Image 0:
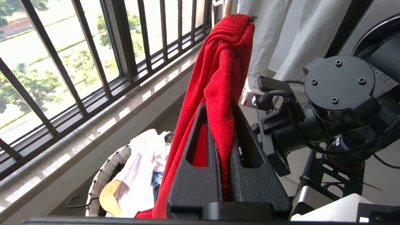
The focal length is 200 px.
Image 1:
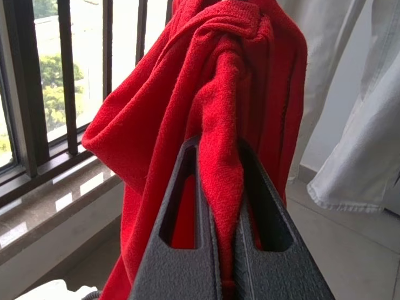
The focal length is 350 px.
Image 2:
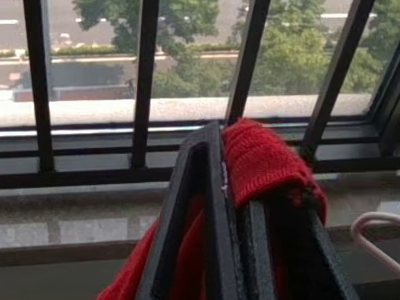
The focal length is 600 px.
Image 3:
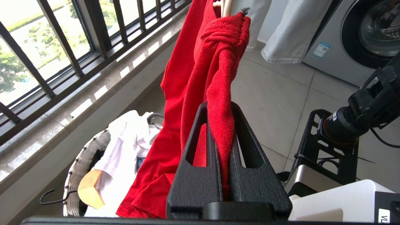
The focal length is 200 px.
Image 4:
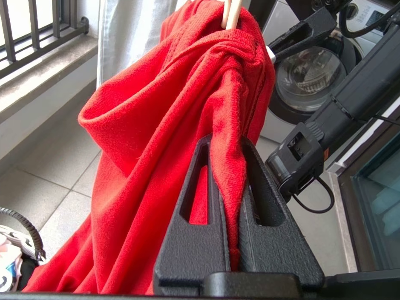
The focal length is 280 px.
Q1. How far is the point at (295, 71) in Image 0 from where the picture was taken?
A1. 80.1 cm.

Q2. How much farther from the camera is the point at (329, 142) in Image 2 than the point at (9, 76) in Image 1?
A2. 25.8 cm.

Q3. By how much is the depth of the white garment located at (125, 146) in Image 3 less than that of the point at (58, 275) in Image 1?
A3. 32.3 cm.

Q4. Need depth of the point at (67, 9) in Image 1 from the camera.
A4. 73.9 cm.

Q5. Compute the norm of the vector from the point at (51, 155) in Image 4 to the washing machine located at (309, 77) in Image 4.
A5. 142.6 cm.

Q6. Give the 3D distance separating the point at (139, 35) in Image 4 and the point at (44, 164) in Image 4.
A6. 67.4 cm.

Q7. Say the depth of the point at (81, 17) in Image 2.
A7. 70.9 cm.

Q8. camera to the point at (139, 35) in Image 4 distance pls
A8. 76.6 cm.

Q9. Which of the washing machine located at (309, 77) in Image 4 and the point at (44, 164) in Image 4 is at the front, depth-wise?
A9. The point at (44, 164) in Image 4.

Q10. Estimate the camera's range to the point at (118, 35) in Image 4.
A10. 78.5 cm.

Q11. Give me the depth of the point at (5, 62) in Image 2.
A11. 74.0 cm.

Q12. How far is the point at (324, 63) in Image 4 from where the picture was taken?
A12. 154.1 cm.

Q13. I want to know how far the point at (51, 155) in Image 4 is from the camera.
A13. 113.8 cm.

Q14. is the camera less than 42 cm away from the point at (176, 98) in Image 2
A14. Nope.

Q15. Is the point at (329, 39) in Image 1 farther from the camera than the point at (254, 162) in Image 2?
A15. Yep.

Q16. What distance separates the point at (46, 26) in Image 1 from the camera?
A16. 75.7 cm.

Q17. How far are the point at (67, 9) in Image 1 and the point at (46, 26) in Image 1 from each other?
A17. 6.5 cm.

